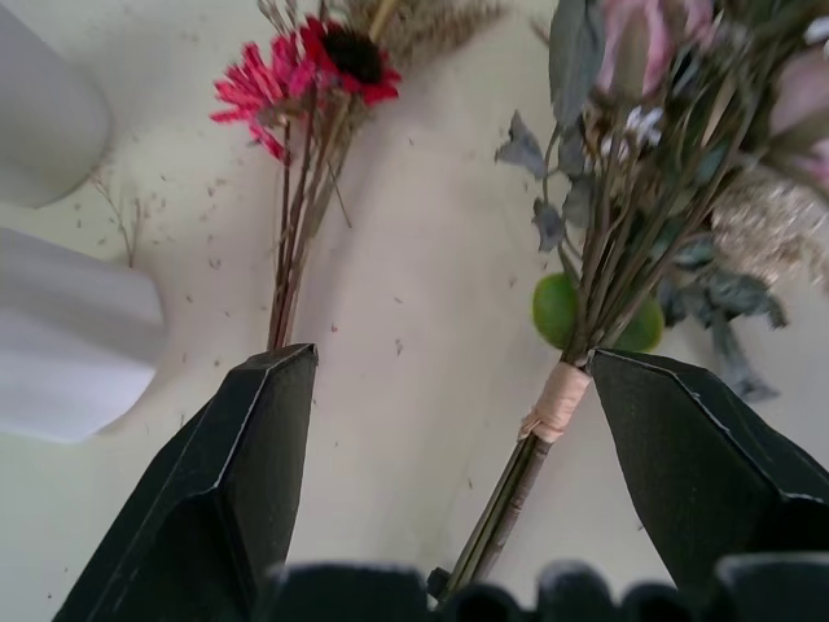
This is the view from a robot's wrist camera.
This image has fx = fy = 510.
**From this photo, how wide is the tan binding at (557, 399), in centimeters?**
My estimate is 1.1 centimeters.

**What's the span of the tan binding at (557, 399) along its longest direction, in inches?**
It's about 1.0 inches long.

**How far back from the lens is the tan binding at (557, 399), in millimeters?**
165 millimeters.

